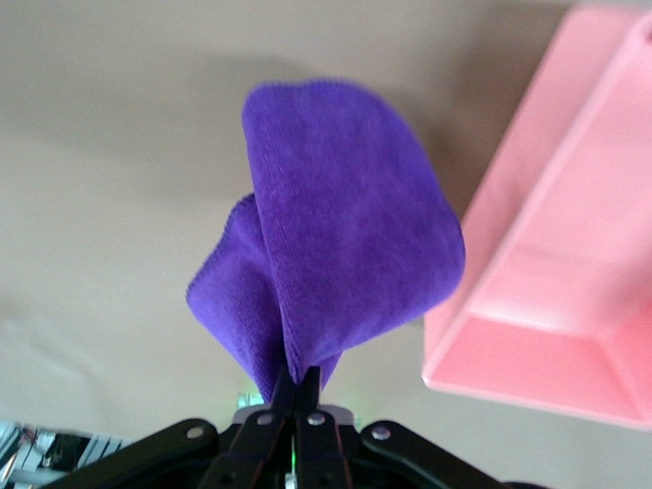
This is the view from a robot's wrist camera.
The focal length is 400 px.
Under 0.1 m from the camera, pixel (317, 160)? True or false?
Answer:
false
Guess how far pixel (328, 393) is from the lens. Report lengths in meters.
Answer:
0.581 m
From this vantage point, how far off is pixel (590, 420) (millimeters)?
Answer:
563 mm
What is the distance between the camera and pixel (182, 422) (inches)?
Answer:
4.4 in
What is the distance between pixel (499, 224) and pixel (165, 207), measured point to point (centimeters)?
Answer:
30.7 cm
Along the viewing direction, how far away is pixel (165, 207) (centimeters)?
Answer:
39.2 cm
